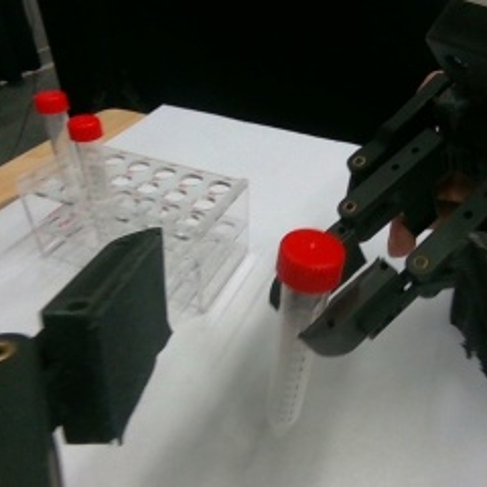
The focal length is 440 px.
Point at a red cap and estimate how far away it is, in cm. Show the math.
Pixel: (309, 262)
Edge pixels: (279, 261), (343, 261)
Size in the image = 343 - 279 = 64 px
Actual size ≈ 2.1 cm
Depth = focal length · actual size / size in the image = 440 · 2.1 / 64 = 14.4 cm
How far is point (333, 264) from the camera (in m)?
0.140
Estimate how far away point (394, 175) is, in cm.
17.8
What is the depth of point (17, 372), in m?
0.062
